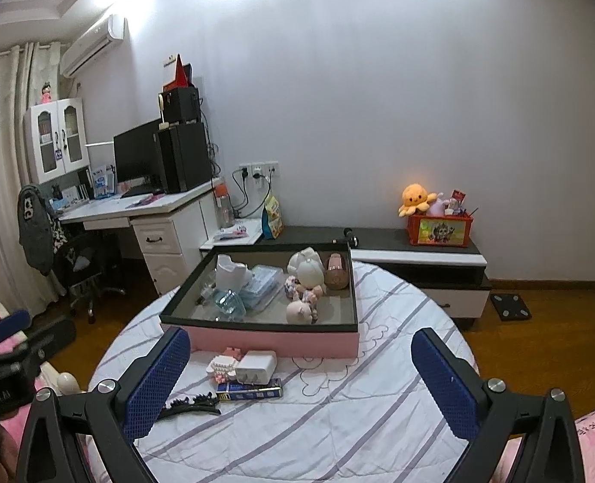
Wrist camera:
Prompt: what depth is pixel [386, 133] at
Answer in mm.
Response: I'd estimate 1261 millimeters.

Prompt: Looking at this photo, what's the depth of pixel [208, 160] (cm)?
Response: Roughly 146.9 centimeters.

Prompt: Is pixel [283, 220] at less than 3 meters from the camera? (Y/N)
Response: Y

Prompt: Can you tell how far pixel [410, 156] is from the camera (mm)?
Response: 1276 millimeters, roughly.

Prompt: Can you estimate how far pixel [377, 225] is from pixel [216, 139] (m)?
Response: I'd say 1.093 meters.

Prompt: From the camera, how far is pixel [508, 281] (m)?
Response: Somewhere near 1.364 meters.

